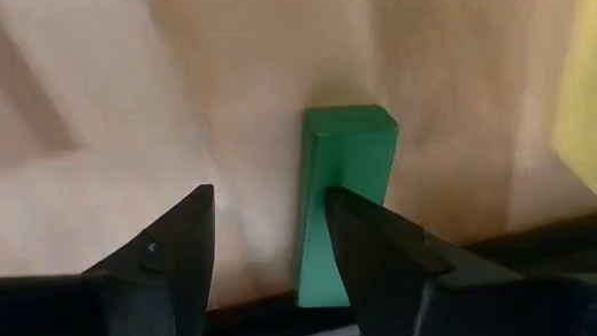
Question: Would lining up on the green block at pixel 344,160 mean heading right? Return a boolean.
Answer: True

